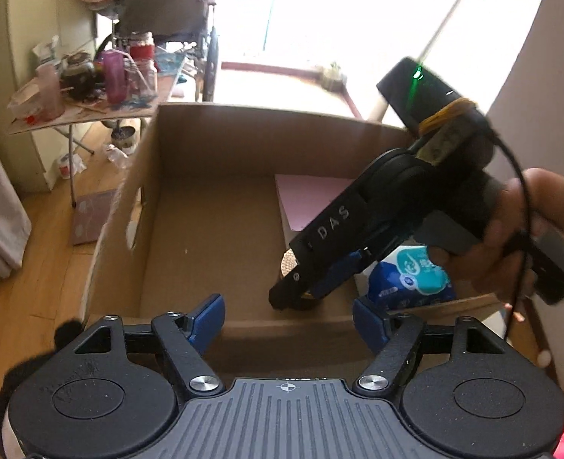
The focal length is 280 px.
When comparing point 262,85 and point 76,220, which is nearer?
point 76,220

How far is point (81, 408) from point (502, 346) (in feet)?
0.380

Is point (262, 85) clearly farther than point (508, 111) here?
Yes

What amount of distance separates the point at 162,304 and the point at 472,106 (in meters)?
0.287

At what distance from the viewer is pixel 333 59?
193.1cm

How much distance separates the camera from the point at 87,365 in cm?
5.8

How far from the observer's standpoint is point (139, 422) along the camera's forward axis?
44 millimetres

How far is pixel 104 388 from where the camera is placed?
0.167ft

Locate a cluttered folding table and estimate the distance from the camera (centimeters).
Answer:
(98,82), 63.7 centimeters

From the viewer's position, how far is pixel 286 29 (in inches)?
69.35

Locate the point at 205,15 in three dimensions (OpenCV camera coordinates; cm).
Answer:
(-34.8, -95.6, 97.7)

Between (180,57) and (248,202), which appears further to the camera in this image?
(180,57)

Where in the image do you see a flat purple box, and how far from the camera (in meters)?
[90,219], 0.904 meters

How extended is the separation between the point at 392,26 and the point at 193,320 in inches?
67.64

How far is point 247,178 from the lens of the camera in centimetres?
38.4

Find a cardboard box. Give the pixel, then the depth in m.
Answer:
(250, 112), 0.326 m

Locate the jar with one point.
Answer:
(288, 265)

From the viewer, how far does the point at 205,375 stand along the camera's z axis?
6.5cm

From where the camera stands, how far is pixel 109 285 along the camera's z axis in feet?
0.548

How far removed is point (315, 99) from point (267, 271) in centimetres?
180.9

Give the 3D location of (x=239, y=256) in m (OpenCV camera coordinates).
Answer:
(-0.045, 0.029, 0.303)
